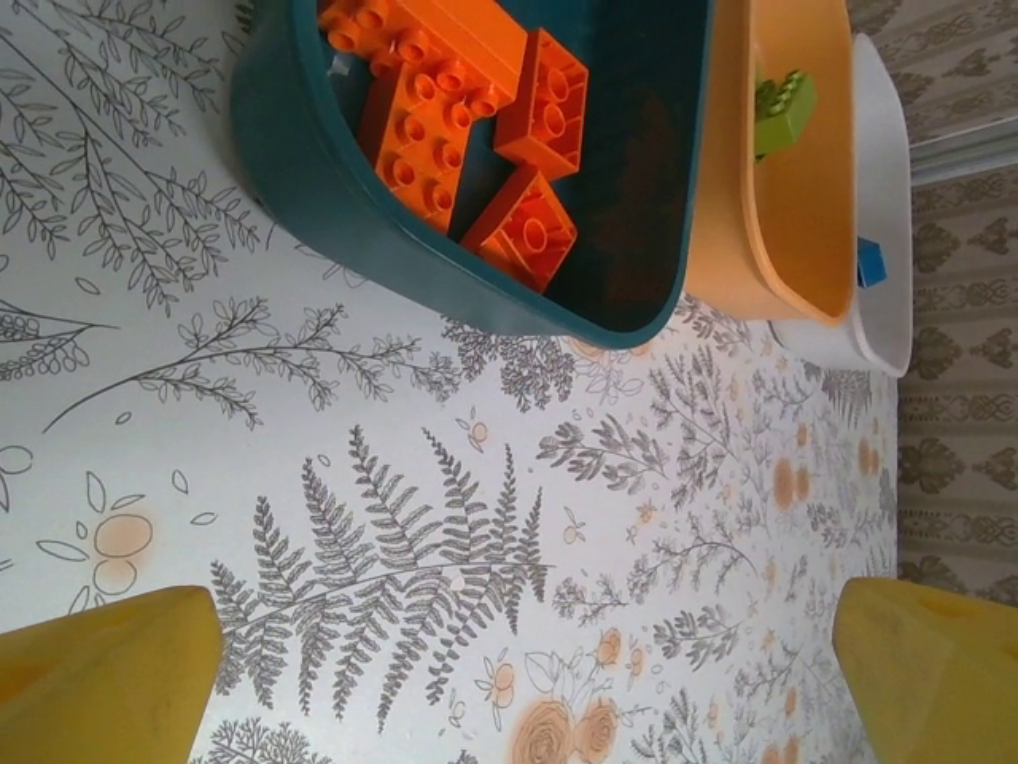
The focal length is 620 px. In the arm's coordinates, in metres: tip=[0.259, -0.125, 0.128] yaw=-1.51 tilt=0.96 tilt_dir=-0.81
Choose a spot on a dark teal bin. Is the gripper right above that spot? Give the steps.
Dark teal bin: pixel (613, 293)
Where the gripper would land: (220, 539)
Offset right in the picture ≈ 0.131 m
Offset up in the picture ≈ 0.085 m
Picture right, in the arm's axes = (cos(yaw), sin(yaw)) = (cos(-1.51), sin(-1.51)) = (0.061, -0.998)
Picture up, in the arm's axes = (-sin(yaw), cos(yaw)) = (0.998, 0.061)
Move = offset right · picture right + offset up · picture up = 0.131 · (0.061, -0.998) + 0.085 · (0.998, 0.061) = (0.093, -0.126) m
New position = tip + move = (0.259, -0.125) + (0.093, -0.126) = (0.352, -0.251) m
Length of the move = √(0.093² + (-0.126)²) = 0.157 m
Lined up (within 0.02 m)? 0.157 ≥ 0.02, so no
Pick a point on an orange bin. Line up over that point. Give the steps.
Orange bin: pixel (757, 258)
Where the gripper would land: (220, 539)
Offset right in the picture ≈ 0.217 m
Offset up in the picture ≈ 0.113 m
Picture right, in the arm's axes = (cos(yaw), sin(yaw)) = (cos(-1.51), sin(-1.51)) = (0.061, -0.998)
Picture up, in the arm's axes = (-sin(yaw), cos(yaw)) = (0.998, 0.061)
Move = offset right · picture right + offset up · picture up = 0.217 · (0.061, -0.998) + 0.113 · (0.998, 0.061) = (0.126, -0.210) m
New position = tip + move = (0.259, -0.125) + (0.126, -0.210) = (0.385, -0.335) m
Length of the move = √(0.126² + (-0.210)²) = 0.245 m
Already lined up (within 0.02 m)? 0.245 ≥ 0.02, so no
